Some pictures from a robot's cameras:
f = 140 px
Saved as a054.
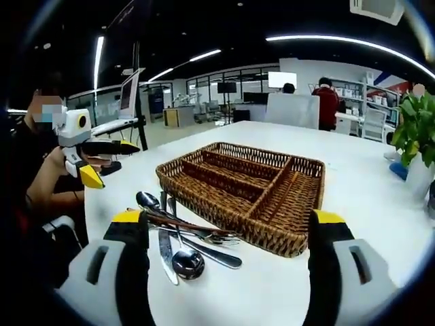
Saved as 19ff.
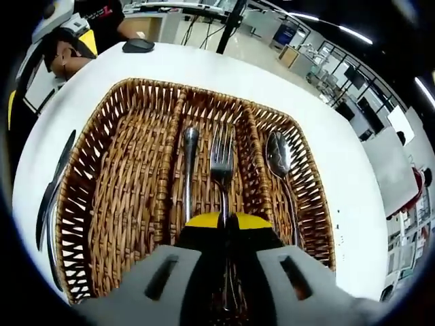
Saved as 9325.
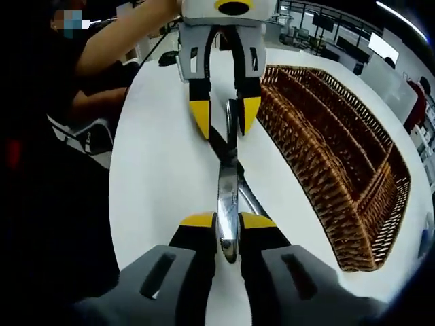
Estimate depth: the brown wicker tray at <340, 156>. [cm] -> 15.9
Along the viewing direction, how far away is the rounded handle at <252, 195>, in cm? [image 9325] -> 14.4
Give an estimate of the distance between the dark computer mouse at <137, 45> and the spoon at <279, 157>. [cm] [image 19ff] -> 42.2
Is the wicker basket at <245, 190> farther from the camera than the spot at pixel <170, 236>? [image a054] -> Yep
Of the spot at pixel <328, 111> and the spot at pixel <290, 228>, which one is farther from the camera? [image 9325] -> spot at pixel <328, 111>
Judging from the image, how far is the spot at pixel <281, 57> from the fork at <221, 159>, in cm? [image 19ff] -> 507.4
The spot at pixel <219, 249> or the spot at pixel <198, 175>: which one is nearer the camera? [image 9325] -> spot at pixel <219, 249>
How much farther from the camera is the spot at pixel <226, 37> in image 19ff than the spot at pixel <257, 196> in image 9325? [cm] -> 34.7
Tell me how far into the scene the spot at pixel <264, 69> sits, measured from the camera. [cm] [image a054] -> 480.3
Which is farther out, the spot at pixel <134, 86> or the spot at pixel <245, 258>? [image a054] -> spot at pixel <134, 86>
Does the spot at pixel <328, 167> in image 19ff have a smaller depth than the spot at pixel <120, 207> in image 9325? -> Nope
